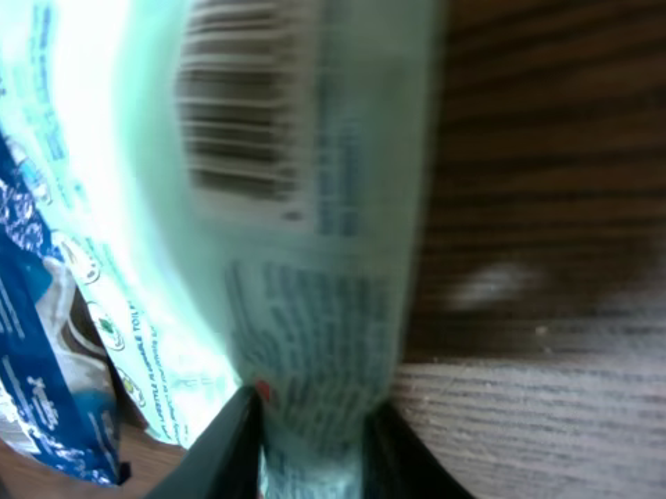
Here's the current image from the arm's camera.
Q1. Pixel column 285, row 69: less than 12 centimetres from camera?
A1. yes

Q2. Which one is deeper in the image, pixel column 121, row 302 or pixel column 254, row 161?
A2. pixel column 121, row 302

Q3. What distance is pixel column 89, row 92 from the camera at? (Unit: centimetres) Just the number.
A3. 9.9

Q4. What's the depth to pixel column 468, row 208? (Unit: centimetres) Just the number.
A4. 8.3

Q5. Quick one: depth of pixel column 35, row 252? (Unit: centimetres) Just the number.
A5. 12.6

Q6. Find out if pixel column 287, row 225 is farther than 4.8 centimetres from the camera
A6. yes

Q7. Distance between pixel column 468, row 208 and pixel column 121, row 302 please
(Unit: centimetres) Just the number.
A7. 9.7

